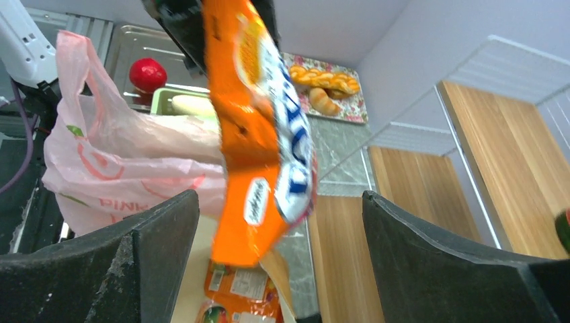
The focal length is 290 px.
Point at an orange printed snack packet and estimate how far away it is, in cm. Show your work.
Position in the image: (267, 151)
Edges: (221, 133), (310, 130)
Apparent size = √((310 - 221)² + (133 - 130)²) = 89 px
Physical size ≈ 4.6 cm
Distance from the camera = focal length × physical size / apparent size = 290 × 4.6 / 89 = 15.0 cm
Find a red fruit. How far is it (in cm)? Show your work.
Position in the image: (147, 73)
Edges: (132, 83), (162, 66)
Apparent size = √((162 - 132)² + (83 - 66)²) = 34 px
Physical size ≈ 7.2 cm
Distance from the camera = focal length × physical size / apparent size = 290 × 7.2 / 34 = 61.4 cm
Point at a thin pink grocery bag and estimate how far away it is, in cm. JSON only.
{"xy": [103, 171], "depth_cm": 35.0}
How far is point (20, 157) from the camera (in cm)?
51.7
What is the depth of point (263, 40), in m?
0.140
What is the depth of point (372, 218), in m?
0.130
